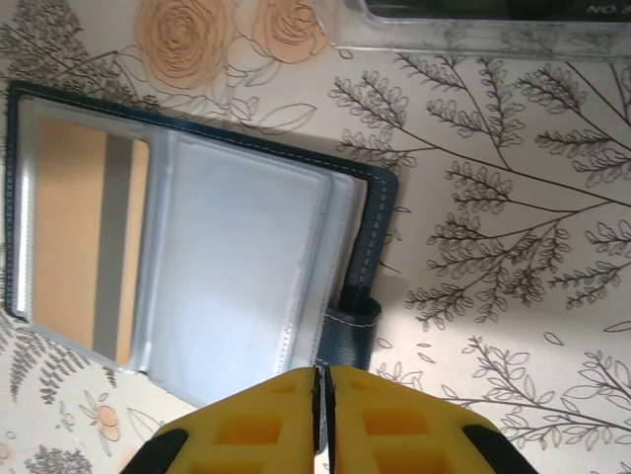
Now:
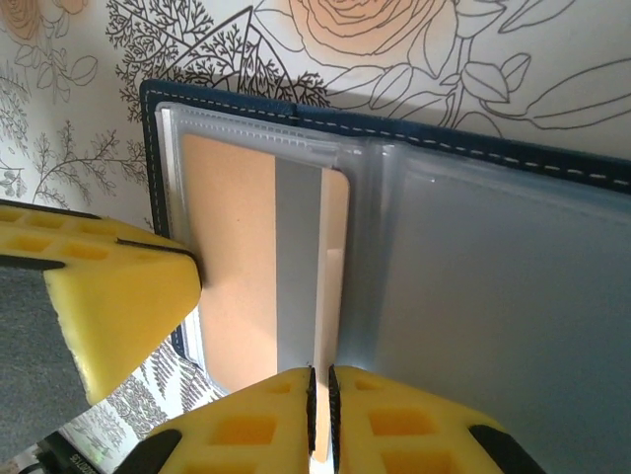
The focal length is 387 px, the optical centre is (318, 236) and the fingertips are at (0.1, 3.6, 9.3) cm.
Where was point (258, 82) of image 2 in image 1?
[116, 97]
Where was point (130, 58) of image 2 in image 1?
[15, 68]
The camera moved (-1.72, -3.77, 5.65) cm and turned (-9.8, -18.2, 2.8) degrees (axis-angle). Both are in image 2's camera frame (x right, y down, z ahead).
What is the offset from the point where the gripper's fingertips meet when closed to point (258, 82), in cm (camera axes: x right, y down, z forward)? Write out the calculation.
In image 1: (116, 97)
Lens distortion: small
With the camera's turn undone = (116, 97) rotated by (9.8, 18.2, -2.8) degrees = (238, 44)
Disparity in y = 44 − 82 = -38 px
Pixels from centre = 44 − 236 = -192 px
Depth = (focal length × move down − pixels from centre × move ahead) / disparity = (387 × (-3.77) − (-192) × 5.65) / (-38) = (-1458.99 − (-1084.8)) / (-38) = -374.19 / (-38) = 9.8 cm
Right of the camera = (x − centre x) × depth / focal length = (258 − 318) × 9.8 / 387 = -1.5 cm
Down from the camera = (y − centre y) × depth / focal length = (82 − 236) × 9.8 / 387 = -3.9 cm
Offset = (right, down, depth) − fingertips = (-1.5, -3.9, 9.8) − (0.1, 3.6, 9.3) = (-1.6, -7.5, 0.5) cm
If I closed now, would that point be between the fingertips? no
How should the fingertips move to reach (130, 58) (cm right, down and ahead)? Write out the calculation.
In image 1: (15, 68)
Lens distortion: small
With the camera's turn undone = (15, 68) rotated by (9.8, 18.2, -2.8) degrees = (155, 32)
Disparity in y = 32 − 58 = -26 px
Pixels from centre = 32 − 236 = -204 px
Depth = (focal length × move down − pixels from centre × move ahead) / disparity = (387 × (-3.77) − (-204) × 5.65) / (-26) = (-1458.99 − (-1152.6)) / (-26) = -306.39 / (-26) = 11.8 cm
Right of the camera = (x − centre x) × depth / focal length = (130 − 318) × 11.8 / 387 = -5.7 cm
Down from the camera = (y − centre y) × depth / focal length = (58 − 236) × 11.8 / 387 = -5.4 cm
Offset = (right, down, depth) − fingertips = (-5.7, -5.4, 11.8) − (0.1, 3.6, 9.3) = (-5.8, -9.0, 2.5) cm
If I closed now, would that point be between the fingertips? no
